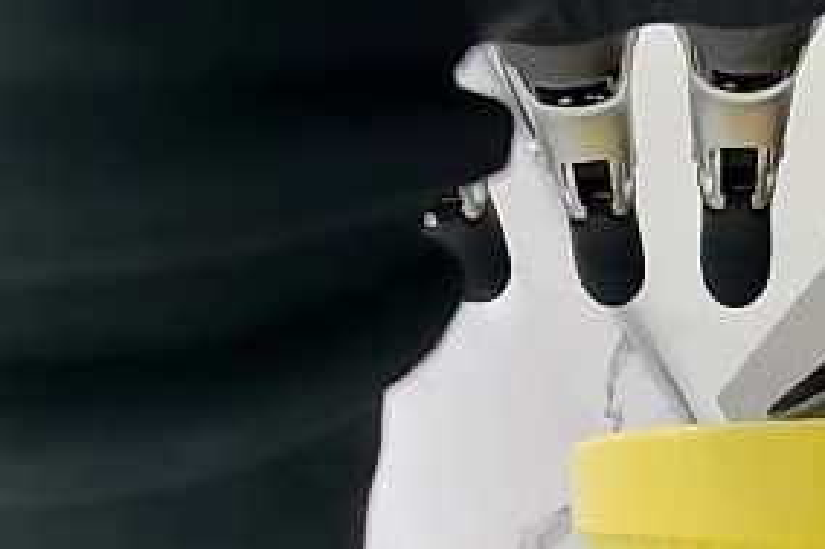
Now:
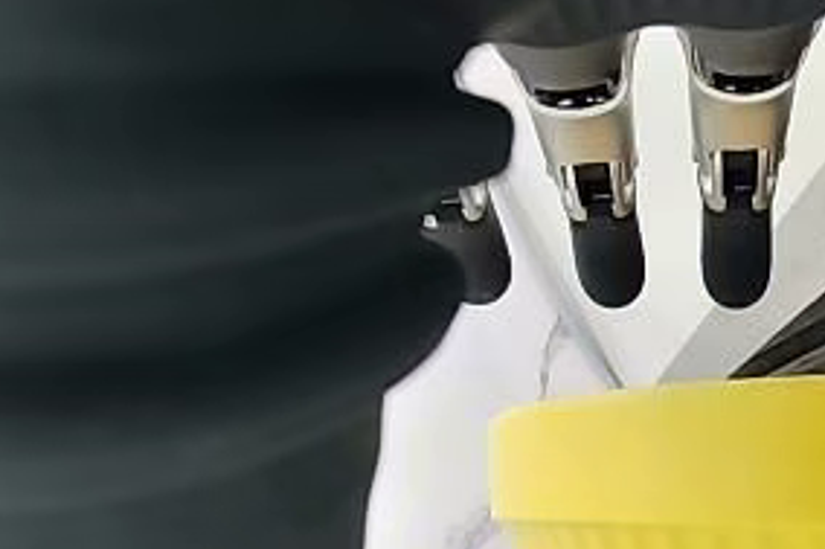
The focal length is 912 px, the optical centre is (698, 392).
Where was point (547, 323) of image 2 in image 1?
[613, 339]
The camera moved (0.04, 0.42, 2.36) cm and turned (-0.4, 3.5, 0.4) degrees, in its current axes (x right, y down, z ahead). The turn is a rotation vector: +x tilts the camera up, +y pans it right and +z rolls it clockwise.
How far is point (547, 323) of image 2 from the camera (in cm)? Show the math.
In image 1: (613, 339)
Lens distortion: small
With the camera's turn undone = (613, 339) rotated by (0.4, -3.5, -0.4) degrees = (556, 333)
Parallax in y = 333 - 323 = 10 px
Pixels from centre = 333 - 392 = -59 px
Depth = (focal length * move down - pixels from centre * move ahead) / parallax = (912 * 0.42 - (-59) * 2.36) / 10 = (383.04 - (-139.24)) / 10 = 522.28 / 10 = 52.2 cm
